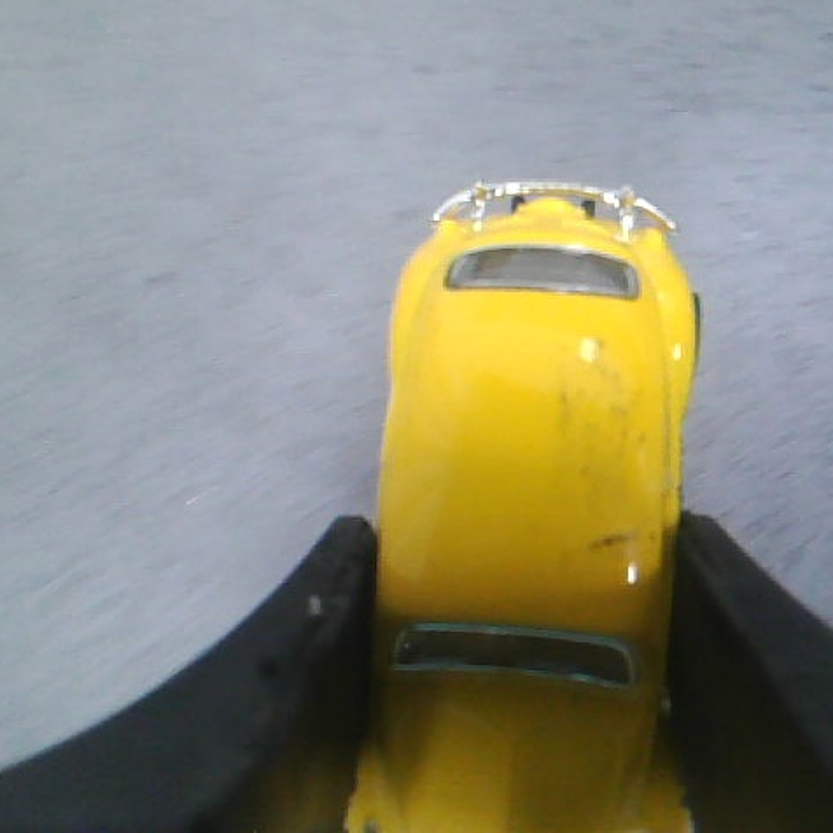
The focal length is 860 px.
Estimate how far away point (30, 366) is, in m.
0.295
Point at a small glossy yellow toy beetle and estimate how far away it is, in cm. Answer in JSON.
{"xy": [545, 317], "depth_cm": 11.4}
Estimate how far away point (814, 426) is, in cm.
24.3
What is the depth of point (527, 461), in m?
0.108
